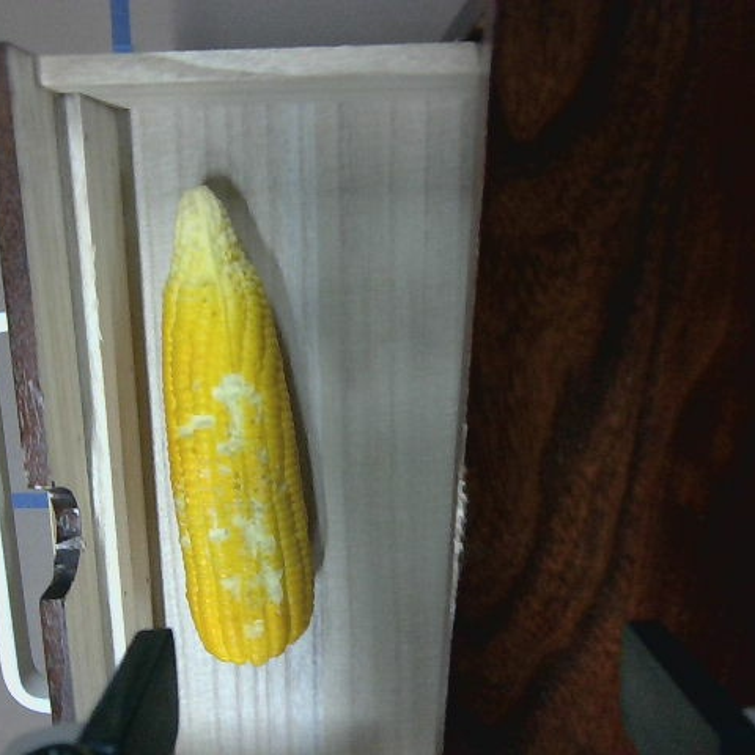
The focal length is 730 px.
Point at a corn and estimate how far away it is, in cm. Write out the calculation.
Position in the image: (238, 474)
Edge pixels: (200, 188), (262, 665)
Apparent size = sqrt((262 - 200)^2 + (665 - 188)^2) = 481 px
Real size ≈ 17.1 cm
Depth = focal length * real size / apparent size = 730 * 17.1 / 481 = 26.0 cm
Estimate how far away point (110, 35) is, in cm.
41.3
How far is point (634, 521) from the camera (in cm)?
19.5
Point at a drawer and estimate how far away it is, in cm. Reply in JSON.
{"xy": [378, 315], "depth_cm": 28.8}
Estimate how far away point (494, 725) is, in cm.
20.8
